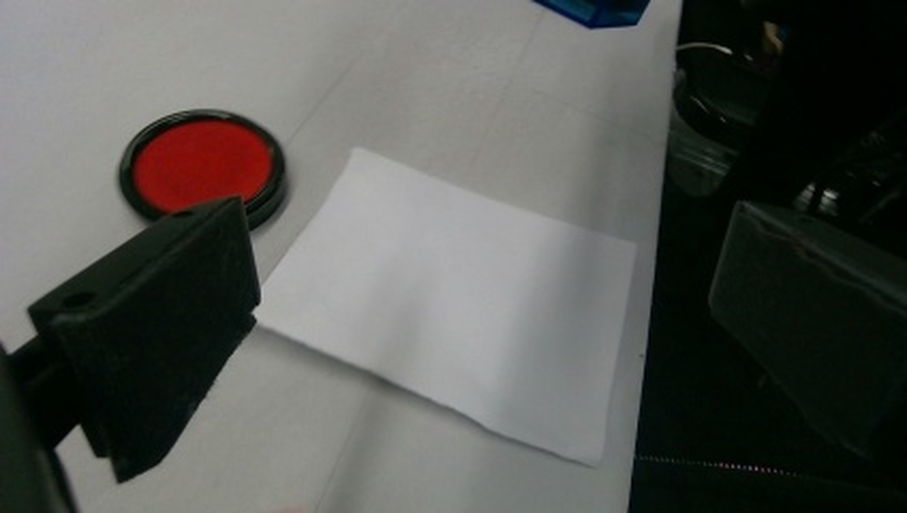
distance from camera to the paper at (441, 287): 21 centimeters
